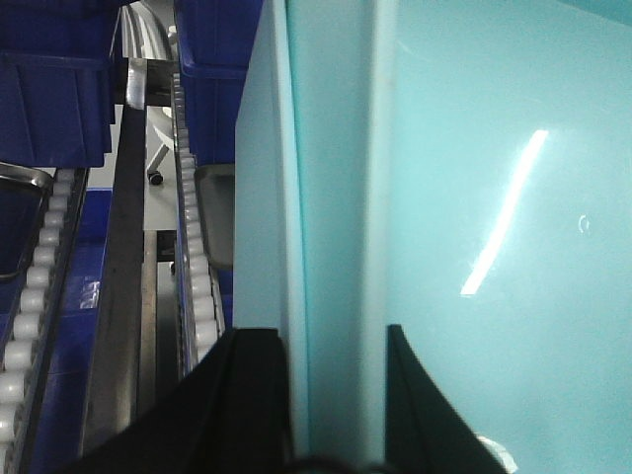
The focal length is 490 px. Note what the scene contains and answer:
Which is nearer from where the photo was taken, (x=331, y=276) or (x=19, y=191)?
(x=331, y=276)

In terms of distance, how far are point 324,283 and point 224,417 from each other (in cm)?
3.7

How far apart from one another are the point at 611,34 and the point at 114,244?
0.526m

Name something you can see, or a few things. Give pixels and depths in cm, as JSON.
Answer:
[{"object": "pale aqua bin", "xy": [473, 197], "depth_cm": 20.0}]

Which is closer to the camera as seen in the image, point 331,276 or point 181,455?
point 181,455

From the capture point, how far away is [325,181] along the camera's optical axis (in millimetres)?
115

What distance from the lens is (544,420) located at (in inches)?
8.01

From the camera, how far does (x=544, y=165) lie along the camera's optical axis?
0.719 ft

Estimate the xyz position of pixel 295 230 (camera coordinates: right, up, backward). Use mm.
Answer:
(-2, -4, -123)

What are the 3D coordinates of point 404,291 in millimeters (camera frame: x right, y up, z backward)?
(38, -29, -186)

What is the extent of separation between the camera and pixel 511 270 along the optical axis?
20.6 cm

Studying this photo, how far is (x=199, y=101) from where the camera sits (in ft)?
2.314

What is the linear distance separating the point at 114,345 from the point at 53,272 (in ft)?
0.458

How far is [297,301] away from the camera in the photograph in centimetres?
11.4

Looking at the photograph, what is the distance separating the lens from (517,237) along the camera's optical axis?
209mm

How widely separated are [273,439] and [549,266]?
17.8 centimetres

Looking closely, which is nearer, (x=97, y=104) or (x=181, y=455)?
(x=181, y=455)

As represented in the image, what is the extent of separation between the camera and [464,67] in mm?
209
